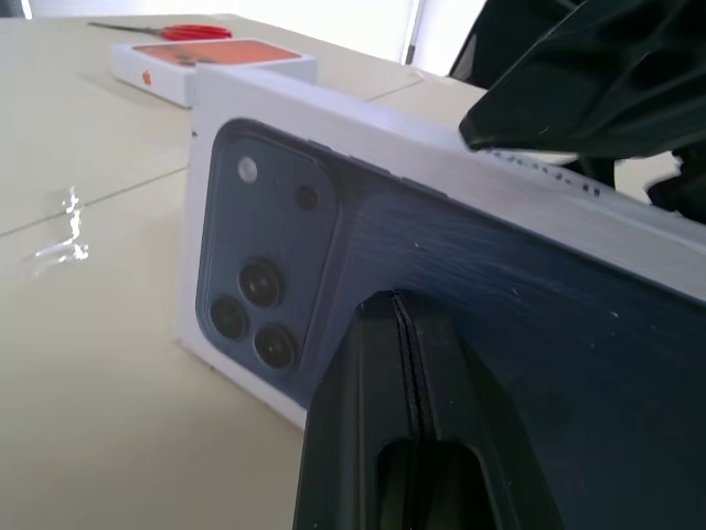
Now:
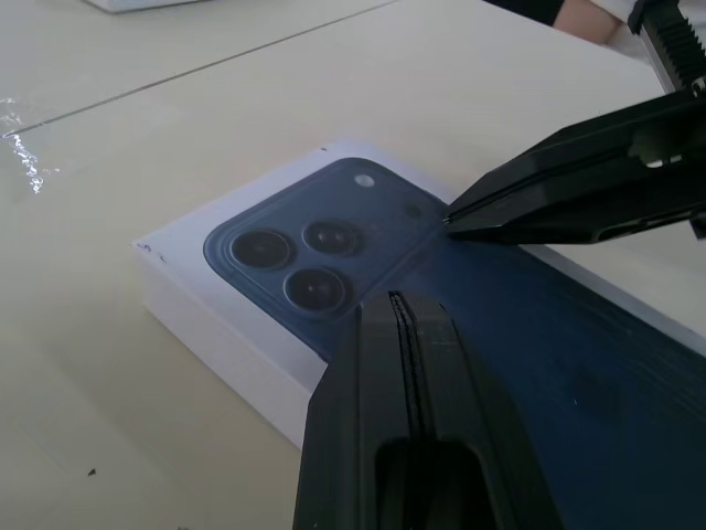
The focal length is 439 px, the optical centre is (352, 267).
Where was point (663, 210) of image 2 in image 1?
moved
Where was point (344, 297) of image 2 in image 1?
moved
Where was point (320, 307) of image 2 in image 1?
moved
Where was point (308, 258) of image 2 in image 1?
moved
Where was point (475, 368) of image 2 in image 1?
on the gripper
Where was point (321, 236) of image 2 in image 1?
moved
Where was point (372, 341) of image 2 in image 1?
on the gripper
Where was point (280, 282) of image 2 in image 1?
moved
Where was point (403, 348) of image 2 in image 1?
on the gripper
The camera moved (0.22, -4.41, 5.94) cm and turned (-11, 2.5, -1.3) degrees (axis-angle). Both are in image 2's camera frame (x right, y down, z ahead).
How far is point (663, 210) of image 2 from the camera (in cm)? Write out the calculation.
Same point in image 1: it moved, so can't triangulate
Depth by eye ≈ 10.8 cm
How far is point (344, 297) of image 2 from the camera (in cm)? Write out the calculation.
Same point in image 1: it moved, so can't triangulate
Depth by eye ≈ 11.1 cm
